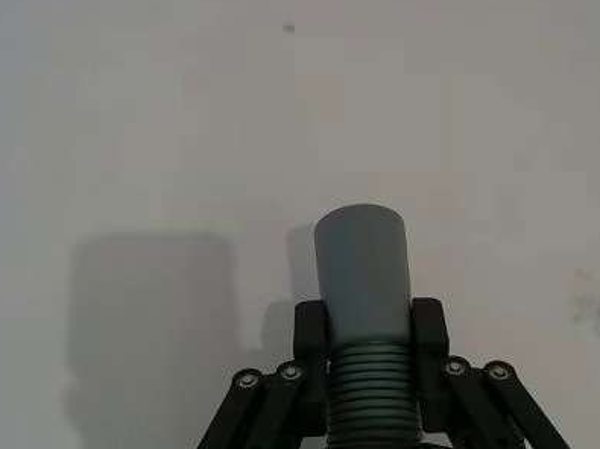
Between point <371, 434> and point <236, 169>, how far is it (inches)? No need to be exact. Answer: approx. 5 in
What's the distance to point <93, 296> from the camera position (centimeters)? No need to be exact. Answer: approx. 20 cm
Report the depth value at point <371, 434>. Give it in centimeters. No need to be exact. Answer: approx. 15 cm
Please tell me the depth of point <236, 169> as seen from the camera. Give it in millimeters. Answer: approx. 234 mm
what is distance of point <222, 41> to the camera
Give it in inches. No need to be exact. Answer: approx. 11 in
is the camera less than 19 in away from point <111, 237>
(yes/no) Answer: yes
